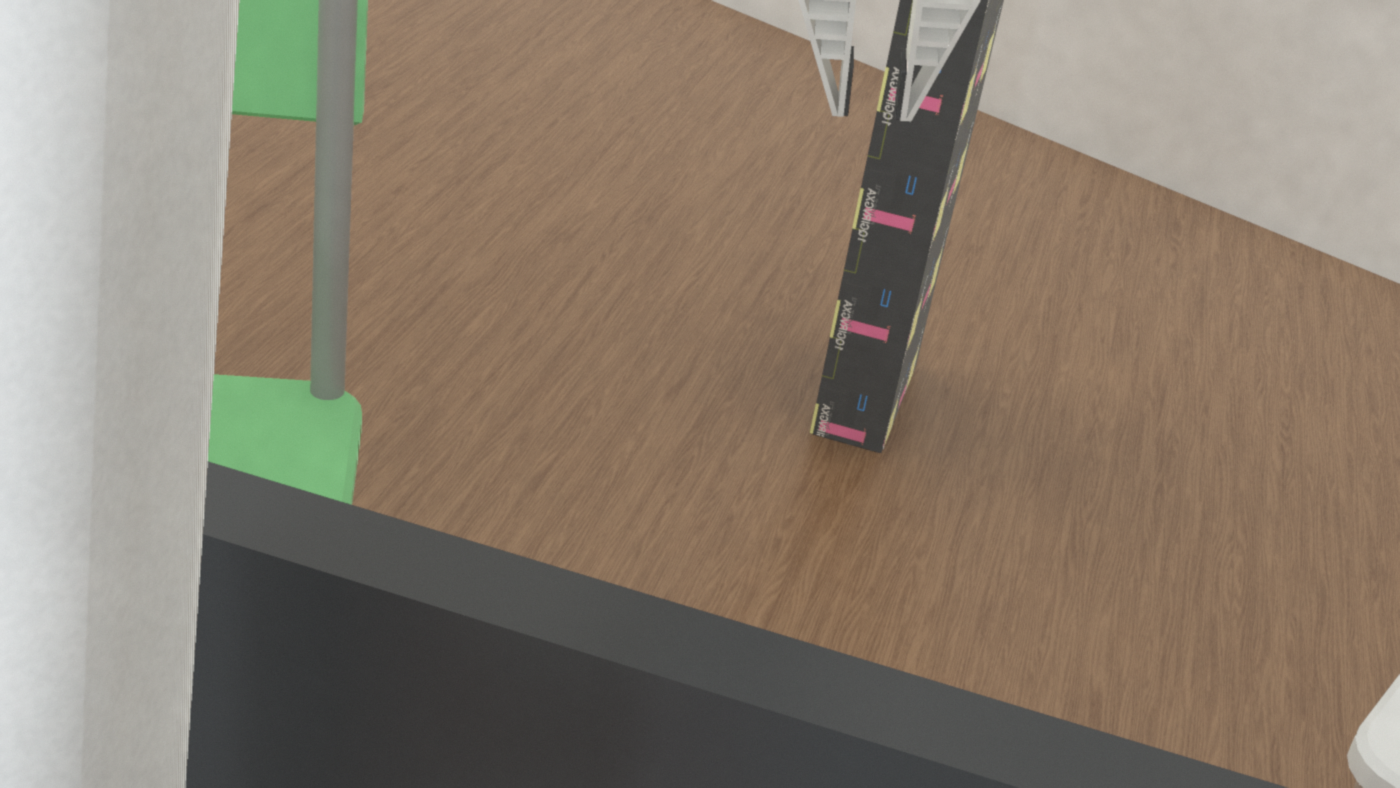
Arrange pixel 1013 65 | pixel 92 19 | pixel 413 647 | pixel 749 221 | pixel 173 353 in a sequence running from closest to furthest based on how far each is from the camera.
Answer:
pixel 92 19
pixel 173 353
pixel 413 647
pixel 749 221
pixel 1013 65

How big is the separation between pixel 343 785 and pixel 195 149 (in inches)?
8.79

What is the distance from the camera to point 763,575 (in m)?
2.035

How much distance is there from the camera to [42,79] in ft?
0.355

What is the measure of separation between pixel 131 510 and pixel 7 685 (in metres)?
0.016

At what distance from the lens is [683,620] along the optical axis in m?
0.303

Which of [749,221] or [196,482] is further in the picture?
[749,221]

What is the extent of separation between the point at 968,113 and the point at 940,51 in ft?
5.606

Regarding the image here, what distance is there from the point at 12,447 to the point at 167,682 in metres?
0.035

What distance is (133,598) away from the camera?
0.446 feet

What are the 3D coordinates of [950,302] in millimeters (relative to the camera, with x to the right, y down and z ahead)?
(396, -145, 2698)

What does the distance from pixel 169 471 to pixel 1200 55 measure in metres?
3.162

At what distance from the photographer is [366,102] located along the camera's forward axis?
3.037 meters

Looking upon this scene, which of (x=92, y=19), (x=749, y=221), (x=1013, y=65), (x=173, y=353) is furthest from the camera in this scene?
(x=1013, y=65)

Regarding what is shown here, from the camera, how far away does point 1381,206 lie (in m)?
2.971

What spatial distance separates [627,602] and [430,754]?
48 mm

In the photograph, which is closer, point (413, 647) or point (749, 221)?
point (413, 647)

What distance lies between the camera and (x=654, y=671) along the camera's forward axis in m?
0.290

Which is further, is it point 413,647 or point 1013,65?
point 1013,65

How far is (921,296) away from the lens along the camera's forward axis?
7.278ft

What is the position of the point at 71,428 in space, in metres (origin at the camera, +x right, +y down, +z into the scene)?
(-0.045, 0.002, 0.121)

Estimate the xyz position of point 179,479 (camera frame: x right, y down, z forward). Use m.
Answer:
(-0.042, 0.007, 0.138)

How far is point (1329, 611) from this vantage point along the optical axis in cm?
213.3
